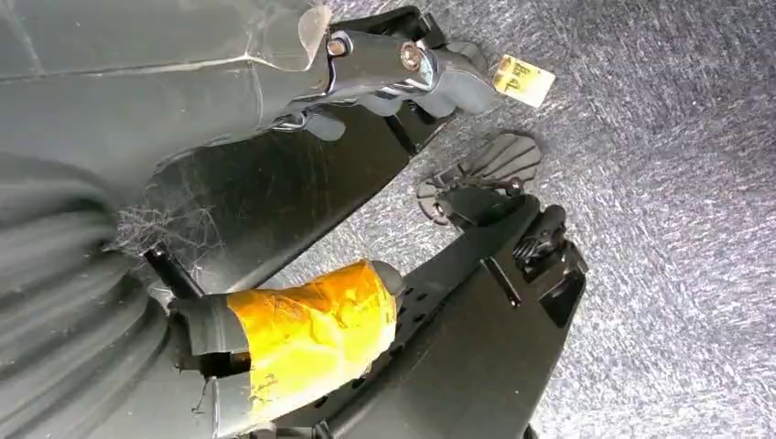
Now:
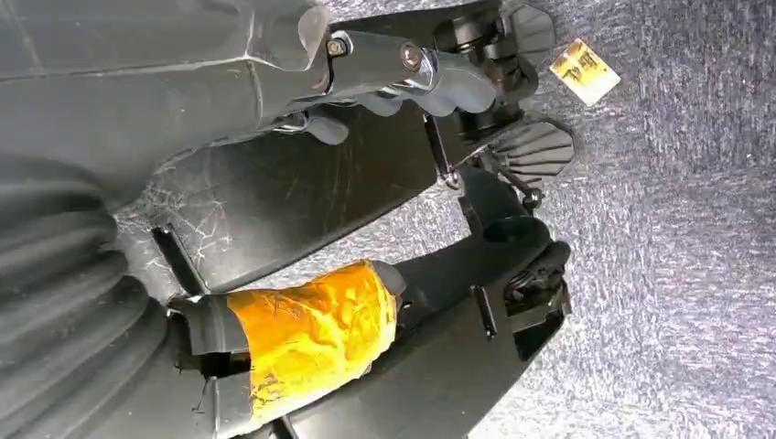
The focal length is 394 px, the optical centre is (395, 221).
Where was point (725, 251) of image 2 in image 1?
[716, 196]
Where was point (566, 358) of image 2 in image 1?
[617, 362]
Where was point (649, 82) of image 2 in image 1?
[580, 70]
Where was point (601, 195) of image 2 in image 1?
[581, 183]
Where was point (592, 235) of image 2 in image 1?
[589, 224]
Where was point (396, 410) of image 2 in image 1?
[443, 399]
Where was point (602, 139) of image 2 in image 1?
[561, 132]
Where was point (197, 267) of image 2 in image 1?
[195, 281]
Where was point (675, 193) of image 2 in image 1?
[647, 158]
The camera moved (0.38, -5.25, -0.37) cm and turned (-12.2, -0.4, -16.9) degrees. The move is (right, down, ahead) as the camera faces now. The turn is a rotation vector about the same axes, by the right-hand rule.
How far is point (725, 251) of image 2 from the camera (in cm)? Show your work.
Same point in image 1: (716, 196)
Lens distortion: small
Without the rotation = (716, 196) rotated by (12.2, 0.4, 16.9) degrees = (730, 209)
Shift in y = 209 − 251 = -42 px
Pixels from centre = 209 − 221 = -12 px
Depth = (focal length × move down − pixels from centre × move ahead) ÷ shift = (394 × (-5.25) − (-12) × (-0.37)) ÷ (-42) = (-2068.5 − 4.44) ÷ (-42) = -2072.94 ÷ (-42) = 49.4 cm
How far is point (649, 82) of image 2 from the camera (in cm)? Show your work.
Same point in image 1: (580, 70)
Lens distortion: small
Without the rotation = (580, 70) rotated by (12.2, 0.4, 16.9) degrees = (654, 35)
Shift in y = 35 − 82 = -47 px
Pixels from centre = 35 − 221 = -186 px
Depth = (focal length × move down − pixels from centre × move ahead) ÷ shift = (394 × (-5.25) − (-186) × (-0.37)) ÷ (-47) = (-2068.5 − 68.82) ÷ (-47) = -2137.32 ÷ (-47) = 45.5 cm
